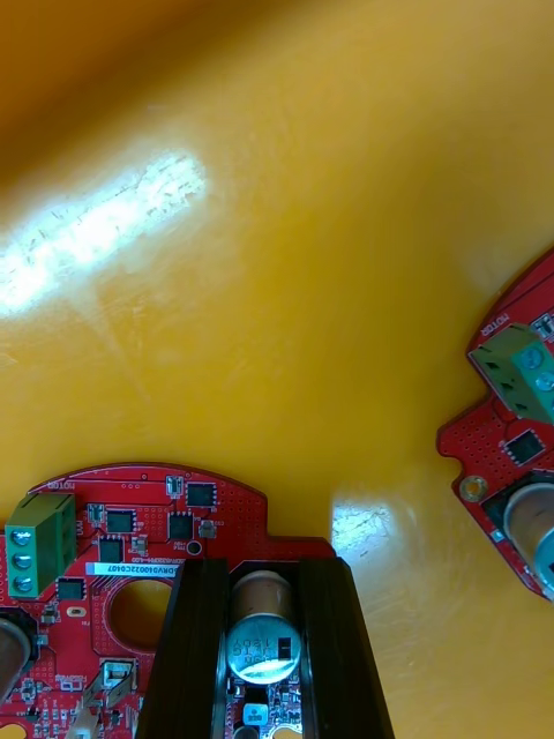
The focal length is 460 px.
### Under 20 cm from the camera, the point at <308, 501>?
Yes

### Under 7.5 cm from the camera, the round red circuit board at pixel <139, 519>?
No

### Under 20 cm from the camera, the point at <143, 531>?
Yes

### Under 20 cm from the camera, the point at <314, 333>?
Yes

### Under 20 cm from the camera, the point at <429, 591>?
Yes

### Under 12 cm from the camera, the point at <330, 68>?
Yes

